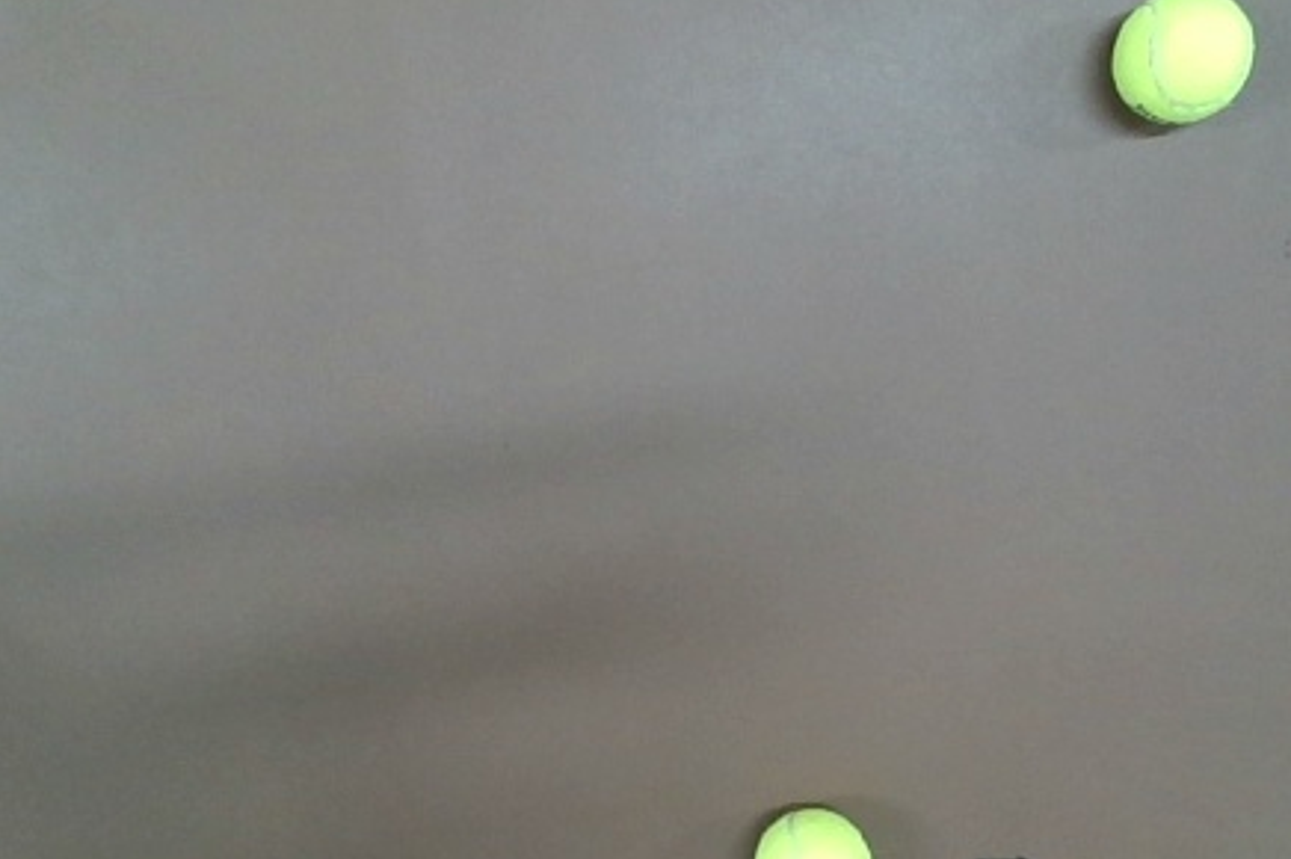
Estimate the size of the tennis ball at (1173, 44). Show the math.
Actual size ≈ 6.6 cm
Edge pixels: (1137, 8), (1231, 103)
Apparent size = √((1231 − 1137)² + (103 − 8)²) = 134 px
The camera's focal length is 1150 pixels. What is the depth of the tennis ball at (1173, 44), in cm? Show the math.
Depth = focal length × actual size ÷ apparent size = 1150 × 6.6 ÷ 134 = 56.6 cm
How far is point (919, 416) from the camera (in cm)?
64.3
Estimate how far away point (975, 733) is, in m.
0.68
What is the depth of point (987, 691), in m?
0.67
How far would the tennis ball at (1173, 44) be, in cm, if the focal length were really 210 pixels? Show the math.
Depth = focal length × actual size ÷ apparent size = 210 × 6.6 ÷ 134 = 10.3 cm
